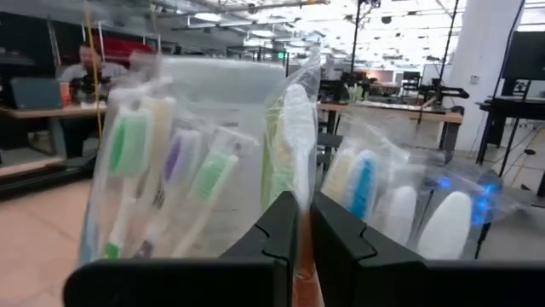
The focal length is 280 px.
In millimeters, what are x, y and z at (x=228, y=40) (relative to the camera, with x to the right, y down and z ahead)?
(-891, -2256, 5382)

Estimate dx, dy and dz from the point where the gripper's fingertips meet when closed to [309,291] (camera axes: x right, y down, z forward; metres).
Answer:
(0.001, 0.027, -0.016)

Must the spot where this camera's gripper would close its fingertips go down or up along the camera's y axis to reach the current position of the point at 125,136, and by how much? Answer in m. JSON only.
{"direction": "up", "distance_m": 0.029}

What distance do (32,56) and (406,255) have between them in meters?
4.754

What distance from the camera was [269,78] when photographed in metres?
0.206

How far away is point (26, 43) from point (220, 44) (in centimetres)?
294.3

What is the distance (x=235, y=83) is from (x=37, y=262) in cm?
29.8

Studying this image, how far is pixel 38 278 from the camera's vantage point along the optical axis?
0.271 m

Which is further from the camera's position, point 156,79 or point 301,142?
point 156,79

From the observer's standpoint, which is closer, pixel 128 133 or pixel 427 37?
pixel 128 133

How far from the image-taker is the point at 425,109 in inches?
85.12

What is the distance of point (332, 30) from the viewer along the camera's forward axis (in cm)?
475.2

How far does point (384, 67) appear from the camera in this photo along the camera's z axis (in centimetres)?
457.5

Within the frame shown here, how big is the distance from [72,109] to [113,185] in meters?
2.068

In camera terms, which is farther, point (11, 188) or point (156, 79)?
point (11, 188)

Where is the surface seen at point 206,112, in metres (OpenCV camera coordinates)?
(-0.047, -0.029, 0.190)

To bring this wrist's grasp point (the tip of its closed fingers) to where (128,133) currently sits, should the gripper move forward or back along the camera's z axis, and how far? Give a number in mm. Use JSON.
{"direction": "forward", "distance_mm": 44}

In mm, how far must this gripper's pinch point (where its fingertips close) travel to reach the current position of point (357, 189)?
25

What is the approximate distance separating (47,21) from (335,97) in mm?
3880

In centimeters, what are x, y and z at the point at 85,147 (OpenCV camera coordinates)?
(-170.3, -7.7, 246.2)

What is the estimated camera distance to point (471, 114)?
3.691 m

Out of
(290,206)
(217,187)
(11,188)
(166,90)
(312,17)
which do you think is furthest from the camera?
(312,17)

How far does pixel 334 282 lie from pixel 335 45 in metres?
5.236

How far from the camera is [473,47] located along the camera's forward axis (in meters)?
3.692

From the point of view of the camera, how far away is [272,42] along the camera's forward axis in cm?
527.9

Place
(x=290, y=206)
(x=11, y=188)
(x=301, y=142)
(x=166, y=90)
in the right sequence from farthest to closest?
1. (x=11, y=188)
2. (x=166, y=90)
3. (x=301, y=142)
4. (x=290, y=206)

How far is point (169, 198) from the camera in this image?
0.488ft
